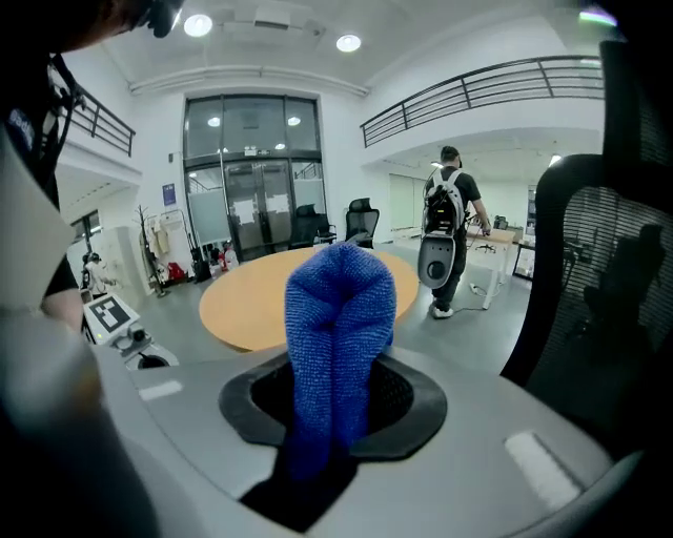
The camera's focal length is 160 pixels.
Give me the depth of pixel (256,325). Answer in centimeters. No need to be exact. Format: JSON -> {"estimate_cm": 40}
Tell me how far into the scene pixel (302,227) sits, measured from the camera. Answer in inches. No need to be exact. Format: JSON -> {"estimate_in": 82}
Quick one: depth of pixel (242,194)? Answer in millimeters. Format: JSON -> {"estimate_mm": 3390}
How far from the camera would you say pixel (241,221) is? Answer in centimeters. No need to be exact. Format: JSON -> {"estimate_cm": 351}
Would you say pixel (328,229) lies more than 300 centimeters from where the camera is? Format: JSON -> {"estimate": true}
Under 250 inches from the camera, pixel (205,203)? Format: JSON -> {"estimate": true}
